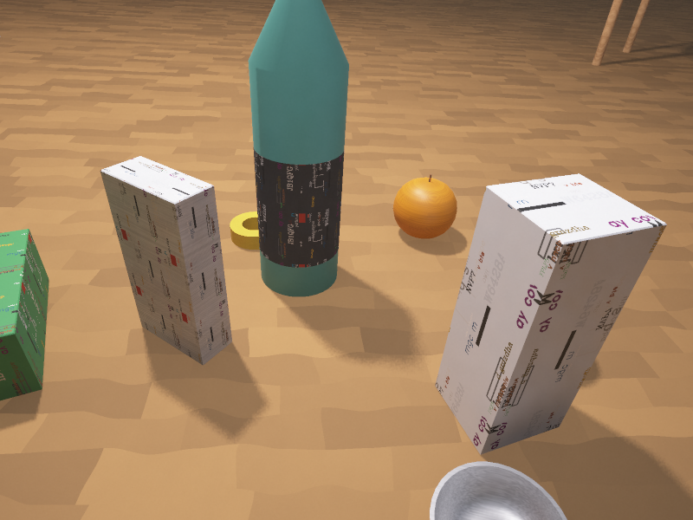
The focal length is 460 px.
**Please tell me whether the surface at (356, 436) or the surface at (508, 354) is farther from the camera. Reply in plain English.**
The surface at (356, 436) is more distant.

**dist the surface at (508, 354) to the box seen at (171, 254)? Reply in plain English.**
Estimated: 0.257 metres.

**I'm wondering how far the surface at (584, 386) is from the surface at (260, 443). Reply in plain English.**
Best guess: 0.295 metres.

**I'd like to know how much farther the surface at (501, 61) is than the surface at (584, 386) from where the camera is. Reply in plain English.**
That's about 1.150 metres.

